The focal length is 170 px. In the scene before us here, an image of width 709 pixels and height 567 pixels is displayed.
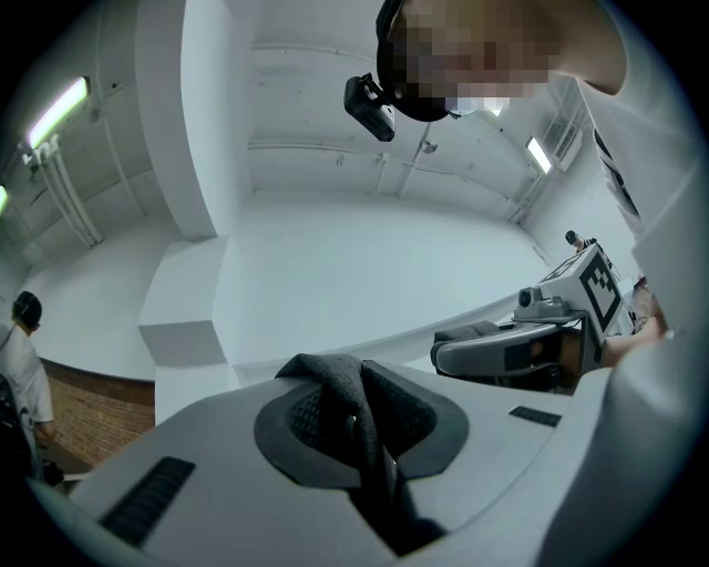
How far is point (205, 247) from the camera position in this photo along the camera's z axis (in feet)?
2.576

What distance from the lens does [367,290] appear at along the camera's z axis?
3.307ft

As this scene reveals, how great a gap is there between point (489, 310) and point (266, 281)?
1720 millimetres

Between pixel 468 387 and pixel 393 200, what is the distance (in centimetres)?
215.2

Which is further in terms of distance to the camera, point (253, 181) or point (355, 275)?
point (253, 181)

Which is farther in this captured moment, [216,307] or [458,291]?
[458,291]

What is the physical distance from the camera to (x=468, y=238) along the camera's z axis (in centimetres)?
169.6

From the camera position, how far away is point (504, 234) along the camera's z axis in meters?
2.172

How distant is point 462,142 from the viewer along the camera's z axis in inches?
66.10

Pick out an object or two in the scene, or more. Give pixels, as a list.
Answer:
- strap (366, 419)

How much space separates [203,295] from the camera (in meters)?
0.615

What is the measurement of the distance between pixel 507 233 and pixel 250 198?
3.792 m

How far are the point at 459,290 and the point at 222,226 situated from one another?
1.758 metres

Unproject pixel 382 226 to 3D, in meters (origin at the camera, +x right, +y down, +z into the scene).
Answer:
(0.243, -0.497, 1.486)

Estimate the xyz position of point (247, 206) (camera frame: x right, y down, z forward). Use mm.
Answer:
(-1050, -718, 1385)

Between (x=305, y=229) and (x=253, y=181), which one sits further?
(x=253, y=181)

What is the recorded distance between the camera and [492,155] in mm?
1844

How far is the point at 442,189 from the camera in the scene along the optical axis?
7.003ft
